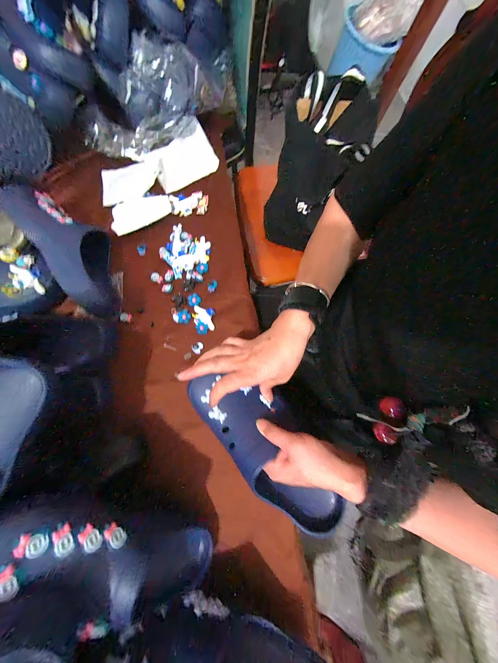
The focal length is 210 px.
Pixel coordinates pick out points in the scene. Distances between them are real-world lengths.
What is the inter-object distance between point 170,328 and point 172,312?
0.031 metres

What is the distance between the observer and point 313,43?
1455 millimetres

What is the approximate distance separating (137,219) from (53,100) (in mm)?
305

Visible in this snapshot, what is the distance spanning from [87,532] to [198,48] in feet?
3.260

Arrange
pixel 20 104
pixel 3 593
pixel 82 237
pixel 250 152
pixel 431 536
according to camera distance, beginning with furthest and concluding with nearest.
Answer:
pixel 250 152 > pixel 20 104 > pixel 82 237 > pixel 431 536 > pixel 3 593

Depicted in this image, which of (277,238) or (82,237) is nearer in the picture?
(82,237)

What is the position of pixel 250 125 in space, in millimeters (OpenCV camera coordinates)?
(4, -678, 700)

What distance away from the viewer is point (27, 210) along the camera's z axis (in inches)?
14.39

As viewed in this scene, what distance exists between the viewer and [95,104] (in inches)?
18.42

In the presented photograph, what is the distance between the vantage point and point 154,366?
0.405m

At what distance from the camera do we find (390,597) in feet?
1.799

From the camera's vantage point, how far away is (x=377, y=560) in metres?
0.606

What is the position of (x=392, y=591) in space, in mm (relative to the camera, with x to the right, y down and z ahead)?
(371, 674, 553)

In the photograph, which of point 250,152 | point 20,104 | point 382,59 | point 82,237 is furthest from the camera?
point 382,59

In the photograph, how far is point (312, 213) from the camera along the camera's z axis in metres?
0.579

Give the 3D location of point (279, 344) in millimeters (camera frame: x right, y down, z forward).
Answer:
(40, 17, 281)

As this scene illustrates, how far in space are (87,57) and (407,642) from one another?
147.7 cm

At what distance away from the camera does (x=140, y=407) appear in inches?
14.56

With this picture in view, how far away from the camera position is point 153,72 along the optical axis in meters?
0.420

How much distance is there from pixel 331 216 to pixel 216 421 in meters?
0.341

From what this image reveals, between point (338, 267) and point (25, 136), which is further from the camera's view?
point (25, 136)

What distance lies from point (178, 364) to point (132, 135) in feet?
1.872

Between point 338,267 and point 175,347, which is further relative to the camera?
point 175,347
